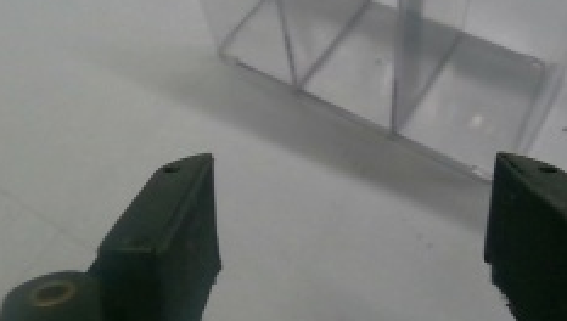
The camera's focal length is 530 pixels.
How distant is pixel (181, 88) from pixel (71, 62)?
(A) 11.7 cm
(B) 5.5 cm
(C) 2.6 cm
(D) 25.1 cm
B
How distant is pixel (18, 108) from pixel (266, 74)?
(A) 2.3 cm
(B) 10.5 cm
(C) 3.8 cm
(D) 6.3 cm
B
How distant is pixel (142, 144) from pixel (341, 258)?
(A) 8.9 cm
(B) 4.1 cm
A
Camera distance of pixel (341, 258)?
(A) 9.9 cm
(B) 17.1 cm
B
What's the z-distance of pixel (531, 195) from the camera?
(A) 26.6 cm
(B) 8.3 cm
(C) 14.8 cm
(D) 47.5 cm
B
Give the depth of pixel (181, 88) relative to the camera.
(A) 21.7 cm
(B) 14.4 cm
A
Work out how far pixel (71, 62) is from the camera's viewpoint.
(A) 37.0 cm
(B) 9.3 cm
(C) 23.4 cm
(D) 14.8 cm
C
